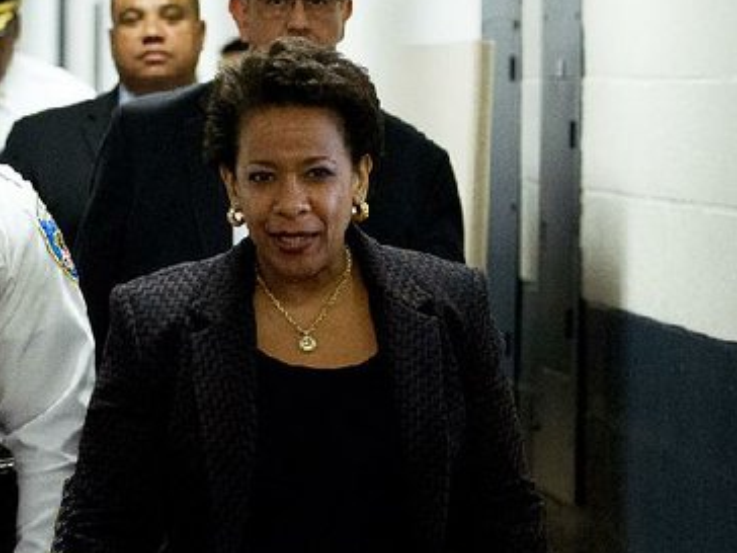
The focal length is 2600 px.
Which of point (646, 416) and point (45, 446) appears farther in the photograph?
point (646, 416)

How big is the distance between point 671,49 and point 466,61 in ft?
4.19

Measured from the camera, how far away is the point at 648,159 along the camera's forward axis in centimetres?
496

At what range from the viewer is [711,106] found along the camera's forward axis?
4.58 m

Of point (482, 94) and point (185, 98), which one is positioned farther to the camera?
point (482, 94)

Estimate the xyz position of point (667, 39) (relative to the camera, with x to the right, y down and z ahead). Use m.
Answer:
(0.55, -0.44, 4.86)

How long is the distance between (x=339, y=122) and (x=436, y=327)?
0.91ft

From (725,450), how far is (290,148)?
61.2 inches

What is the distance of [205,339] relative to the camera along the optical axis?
305 cm

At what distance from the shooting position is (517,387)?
5.95 metres

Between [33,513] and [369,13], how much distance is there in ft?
15.2

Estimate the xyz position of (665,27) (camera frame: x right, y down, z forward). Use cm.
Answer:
(55, -46, 486)

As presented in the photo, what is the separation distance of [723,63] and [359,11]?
3.66 m

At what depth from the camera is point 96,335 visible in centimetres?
467

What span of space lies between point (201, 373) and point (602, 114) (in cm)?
238

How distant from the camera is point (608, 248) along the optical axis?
17.2 feet

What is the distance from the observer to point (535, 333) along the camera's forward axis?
575 cm

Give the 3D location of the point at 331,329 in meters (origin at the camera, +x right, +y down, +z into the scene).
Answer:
(-0.04, 0.06, 3.13)

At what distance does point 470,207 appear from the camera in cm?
596

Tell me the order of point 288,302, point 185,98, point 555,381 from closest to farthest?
point 288,302 → point 185,98 → point 555,381

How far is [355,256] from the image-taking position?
3214 mm

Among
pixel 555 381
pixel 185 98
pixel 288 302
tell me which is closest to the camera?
pixel 288 302
